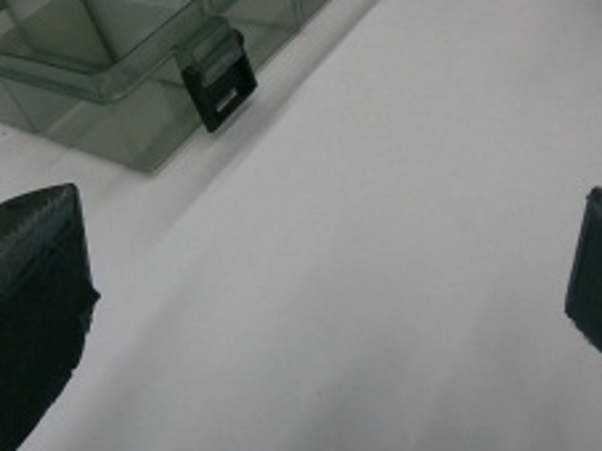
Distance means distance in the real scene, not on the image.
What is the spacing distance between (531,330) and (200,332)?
0.271ft

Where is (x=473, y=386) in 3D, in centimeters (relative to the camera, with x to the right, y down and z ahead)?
(3.9, 3.6, 12.9)

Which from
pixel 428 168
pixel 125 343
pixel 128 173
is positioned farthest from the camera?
pixel 128 173

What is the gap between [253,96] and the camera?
0.221m

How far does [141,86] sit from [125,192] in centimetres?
3.8

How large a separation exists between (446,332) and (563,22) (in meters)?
0.141

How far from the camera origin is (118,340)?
15.5 centimetres

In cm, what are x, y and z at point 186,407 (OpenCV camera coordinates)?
(-2.8, 4.4, 13.8)

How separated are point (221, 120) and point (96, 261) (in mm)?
65

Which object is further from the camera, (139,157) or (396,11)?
(396,11)

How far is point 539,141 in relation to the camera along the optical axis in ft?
0.580

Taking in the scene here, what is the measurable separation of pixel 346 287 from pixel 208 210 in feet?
0.182

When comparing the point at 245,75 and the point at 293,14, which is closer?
the point at 245,75

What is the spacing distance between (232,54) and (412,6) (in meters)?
0.090

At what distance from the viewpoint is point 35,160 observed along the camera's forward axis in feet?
0.721

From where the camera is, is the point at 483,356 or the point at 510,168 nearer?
the point at 483,356

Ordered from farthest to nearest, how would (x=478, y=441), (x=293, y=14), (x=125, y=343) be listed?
1. (x=293, y=14)
2. (x=125, y=343)
3. (x=478, y=441)

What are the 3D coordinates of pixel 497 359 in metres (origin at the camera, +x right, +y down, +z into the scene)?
(0.045, 0.031, 0.132)

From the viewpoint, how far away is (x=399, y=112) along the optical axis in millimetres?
198

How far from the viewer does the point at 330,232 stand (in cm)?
16.8

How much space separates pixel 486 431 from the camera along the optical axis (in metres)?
0.122

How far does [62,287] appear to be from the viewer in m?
0.087

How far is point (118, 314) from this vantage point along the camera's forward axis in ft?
0.528
